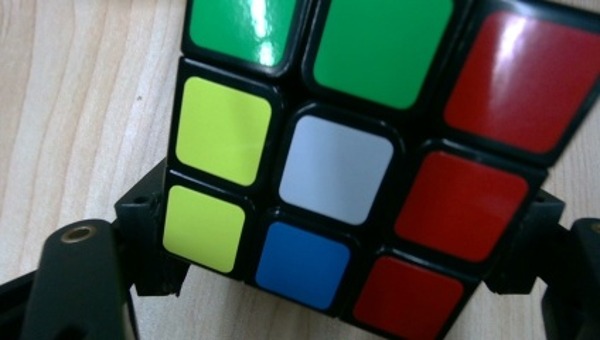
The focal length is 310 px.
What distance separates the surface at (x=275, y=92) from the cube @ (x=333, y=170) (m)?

0.014 m.

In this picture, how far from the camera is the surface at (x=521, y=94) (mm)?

36 mm.

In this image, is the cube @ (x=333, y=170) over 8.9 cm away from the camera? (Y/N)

N.

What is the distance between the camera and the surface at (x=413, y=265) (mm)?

47 mm.

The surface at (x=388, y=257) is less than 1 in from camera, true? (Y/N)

N.

